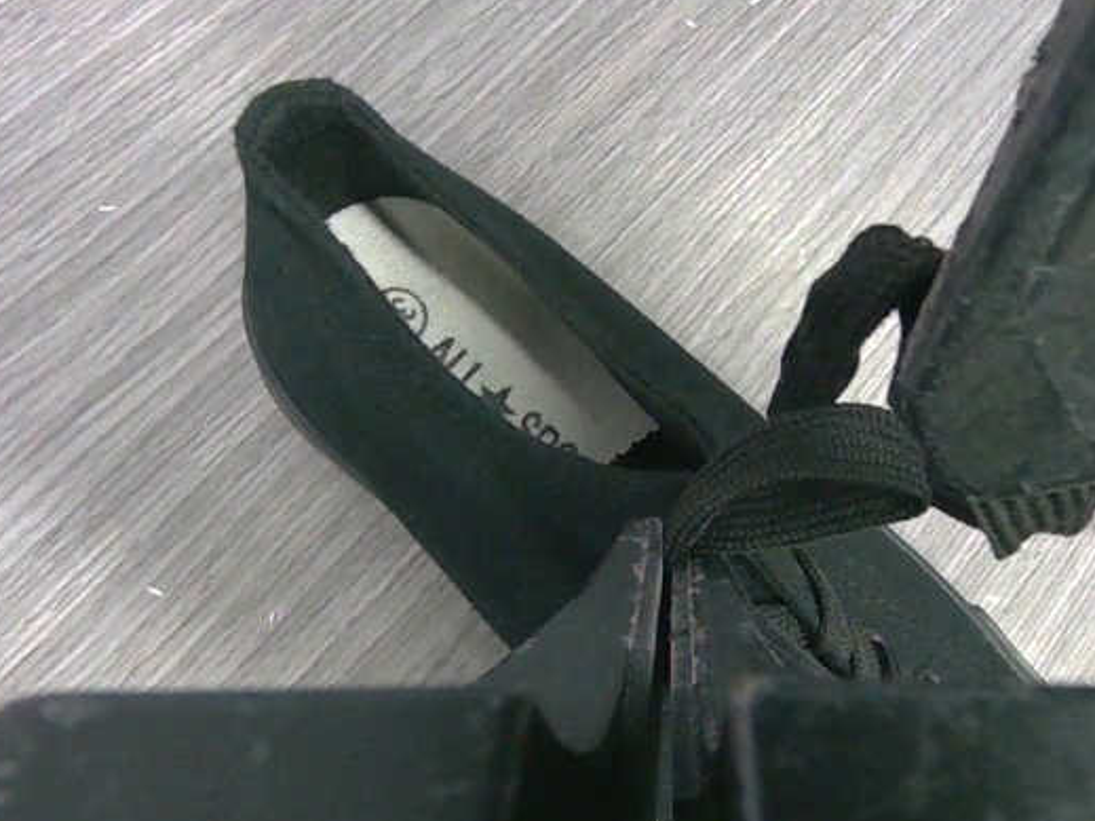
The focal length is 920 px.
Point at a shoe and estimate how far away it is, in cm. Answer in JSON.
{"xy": [484, 383], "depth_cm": 18.1}
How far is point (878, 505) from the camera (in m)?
0.125
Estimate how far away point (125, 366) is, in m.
0.203
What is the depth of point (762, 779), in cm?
3.2
